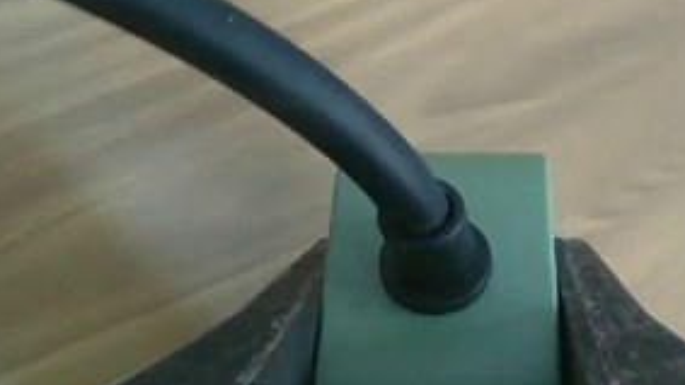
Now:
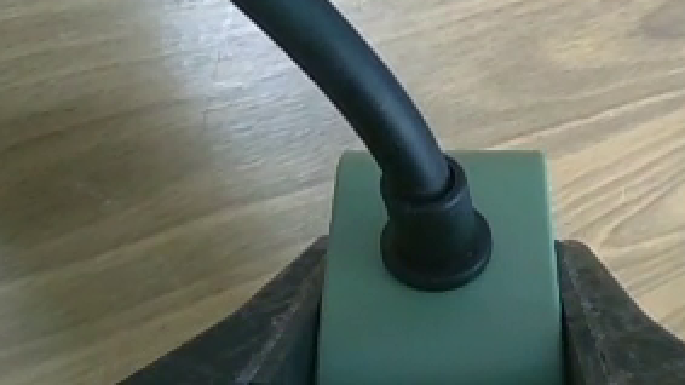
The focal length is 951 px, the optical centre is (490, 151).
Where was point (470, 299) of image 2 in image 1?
moved
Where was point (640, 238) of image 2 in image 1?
hidden
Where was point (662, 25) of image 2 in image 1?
[450, 98]
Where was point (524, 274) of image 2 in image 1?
moved
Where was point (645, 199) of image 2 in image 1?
hidden
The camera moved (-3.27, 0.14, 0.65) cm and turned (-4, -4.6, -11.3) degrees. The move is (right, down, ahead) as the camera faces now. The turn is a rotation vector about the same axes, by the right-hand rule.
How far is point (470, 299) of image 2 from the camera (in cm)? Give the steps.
In image 1: it moved, so can't triangulate
Estimated depth ≈ 11.2 cm
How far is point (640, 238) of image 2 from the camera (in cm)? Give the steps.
In image 1: hidden, so can't triangulate
Estimated depth ≈ 29.7 cm
